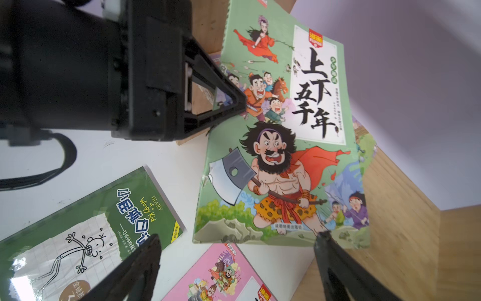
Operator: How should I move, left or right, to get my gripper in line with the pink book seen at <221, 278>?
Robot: left
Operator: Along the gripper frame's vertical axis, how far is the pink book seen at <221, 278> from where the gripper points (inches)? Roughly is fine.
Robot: down 9
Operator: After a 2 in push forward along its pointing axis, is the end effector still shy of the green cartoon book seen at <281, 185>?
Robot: Yes.
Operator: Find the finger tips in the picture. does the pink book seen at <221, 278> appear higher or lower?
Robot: Lower.
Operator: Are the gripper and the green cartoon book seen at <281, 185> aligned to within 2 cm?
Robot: No.
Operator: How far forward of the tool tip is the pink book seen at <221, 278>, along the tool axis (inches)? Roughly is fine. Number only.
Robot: 4
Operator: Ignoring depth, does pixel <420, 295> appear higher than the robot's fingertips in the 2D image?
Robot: No.
